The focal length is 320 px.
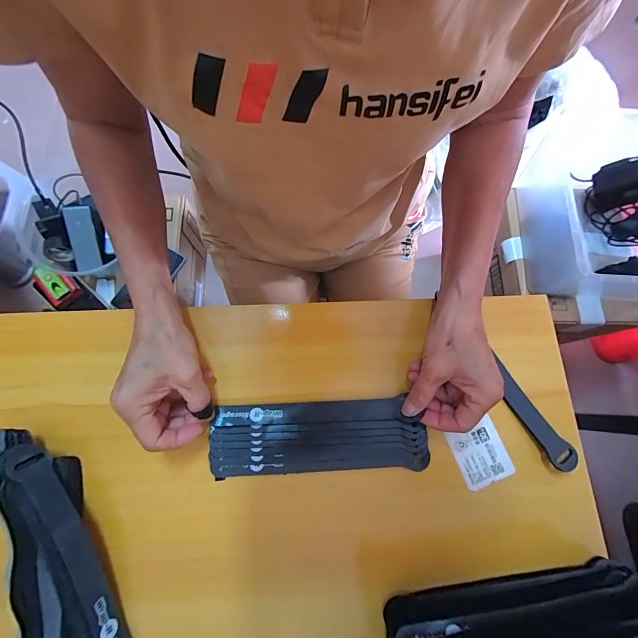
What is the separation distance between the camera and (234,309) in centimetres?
33.1

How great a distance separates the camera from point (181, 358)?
0.259 meters

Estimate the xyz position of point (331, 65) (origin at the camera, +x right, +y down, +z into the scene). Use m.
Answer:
(0.007, -0.140, 0.175)

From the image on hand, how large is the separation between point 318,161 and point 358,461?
26.3 cm

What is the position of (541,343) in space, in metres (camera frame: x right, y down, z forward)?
(0.238, 0.027, 0.338)

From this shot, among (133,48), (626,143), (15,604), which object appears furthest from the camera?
(626,143)

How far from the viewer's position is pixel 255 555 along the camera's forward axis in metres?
0.270

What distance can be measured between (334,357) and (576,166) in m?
0.755

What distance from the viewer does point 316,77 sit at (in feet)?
0.586

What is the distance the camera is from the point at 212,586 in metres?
0.263

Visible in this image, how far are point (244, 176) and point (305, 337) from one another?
15.8 centimetres

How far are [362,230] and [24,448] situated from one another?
0.382 metres

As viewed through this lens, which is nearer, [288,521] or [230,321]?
[288,521]

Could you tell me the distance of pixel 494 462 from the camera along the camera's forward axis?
30.1 cm

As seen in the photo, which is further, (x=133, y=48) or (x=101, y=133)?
(x=101, y=133)

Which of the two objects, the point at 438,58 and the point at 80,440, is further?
the point at 80,440

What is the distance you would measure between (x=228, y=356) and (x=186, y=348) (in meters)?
0.060

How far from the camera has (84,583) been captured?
24.6cm

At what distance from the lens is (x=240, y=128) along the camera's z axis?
0.209m

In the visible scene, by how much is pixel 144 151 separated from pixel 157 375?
8.93 inches

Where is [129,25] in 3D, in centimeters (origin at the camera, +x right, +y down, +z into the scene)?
(-9.9, -15.4, 16.6)

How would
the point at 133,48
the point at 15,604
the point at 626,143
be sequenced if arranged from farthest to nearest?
the point at 626,143
the point at 15,604
the point at 133,48

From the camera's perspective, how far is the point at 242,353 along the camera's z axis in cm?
32.1
